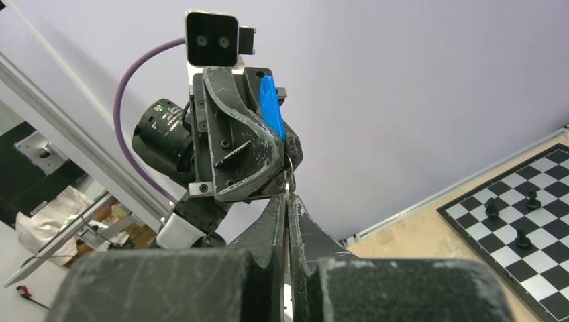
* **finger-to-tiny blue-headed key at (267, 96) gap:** 7 cm
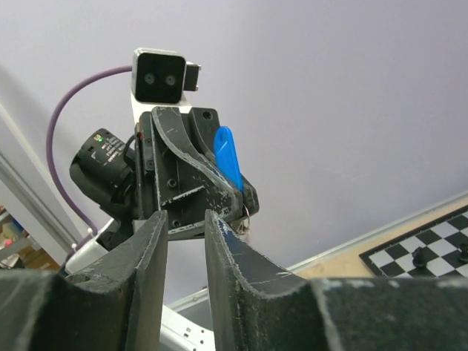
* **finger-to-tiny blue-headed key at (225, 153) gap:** 6 cm
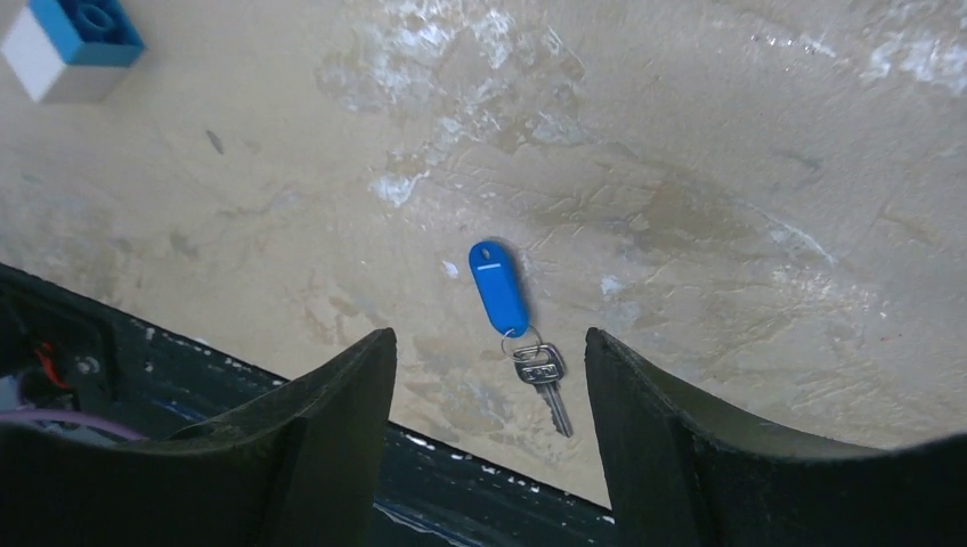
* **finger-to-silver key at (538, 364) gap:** 10 cm
